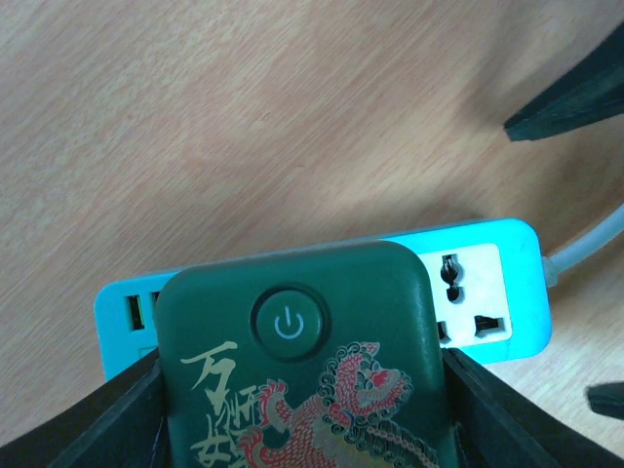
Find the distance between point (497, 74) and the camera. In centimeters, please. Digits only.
16.0
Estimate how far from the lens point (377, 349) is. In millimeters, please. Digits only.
73
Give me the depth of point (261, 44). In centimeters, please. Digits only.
16.4
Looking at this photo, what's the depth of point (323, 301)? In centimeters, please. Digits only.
7.4
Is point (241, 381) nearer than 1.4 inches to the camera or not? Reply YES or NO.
NO
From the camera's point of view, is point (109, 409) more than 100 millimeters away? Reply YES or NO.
NO
